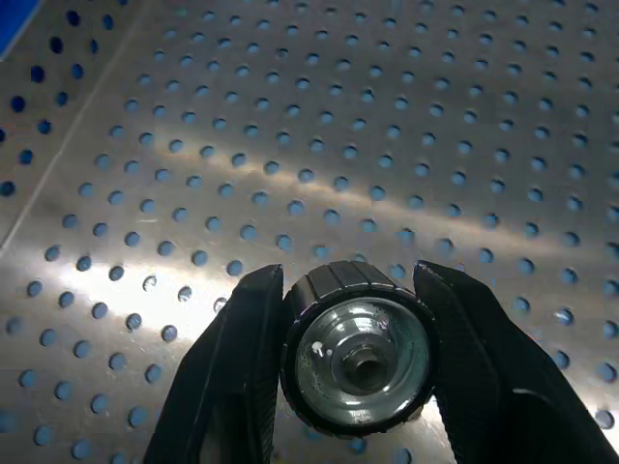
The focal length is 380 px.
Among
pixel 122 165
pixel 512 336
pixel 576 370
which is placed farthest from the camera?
pixel 122 165

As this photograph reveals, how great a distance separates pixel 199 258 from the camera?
16.8 cm

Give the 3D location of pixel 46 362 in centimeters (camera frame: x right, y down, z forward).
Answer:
(-10.5, 5.3, 15.3)

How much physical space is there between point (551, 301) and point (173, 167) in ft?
0.59

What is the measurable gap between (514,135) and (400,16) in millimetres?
92

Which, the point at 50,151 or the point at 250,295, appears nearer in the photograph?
the point at 250,295

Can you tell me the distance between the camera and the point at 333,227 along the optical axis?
0.17 metres

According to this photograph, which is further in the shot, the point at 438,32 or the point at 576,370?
the point at 438,32

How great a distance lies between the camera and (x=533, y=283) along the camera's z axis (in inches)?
6.39

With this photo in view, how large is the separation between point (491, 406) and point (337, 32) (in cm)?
20.4

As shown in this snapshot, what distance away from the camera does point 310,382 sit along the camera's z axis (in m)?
0.08

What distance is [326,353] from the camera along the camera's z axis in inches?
3.12

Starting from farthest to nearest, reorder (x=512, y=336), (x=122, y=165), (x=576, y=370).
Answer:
(x=122, y=165)
(x=576, y=370)
(x=512, y=336)

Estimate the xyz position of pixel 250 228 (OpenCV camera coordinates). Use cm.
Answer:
(-2.5, -0.2, 17.3)

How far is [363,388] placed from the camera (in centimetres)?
7.9

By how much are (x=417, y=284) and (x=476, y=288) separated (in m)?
0.02

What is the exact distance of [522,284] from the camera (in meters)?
0.16

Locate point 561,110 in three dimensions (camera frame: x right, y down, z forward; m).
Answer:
(0.130, -0.062, 0.191)

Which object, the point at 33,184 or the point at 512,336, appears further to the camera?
the point at 33,184

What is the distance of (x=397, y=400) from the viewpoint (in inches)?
3.21

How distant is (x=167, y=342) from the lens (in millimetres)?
155

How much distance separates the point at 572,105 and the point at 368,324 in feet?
0.61
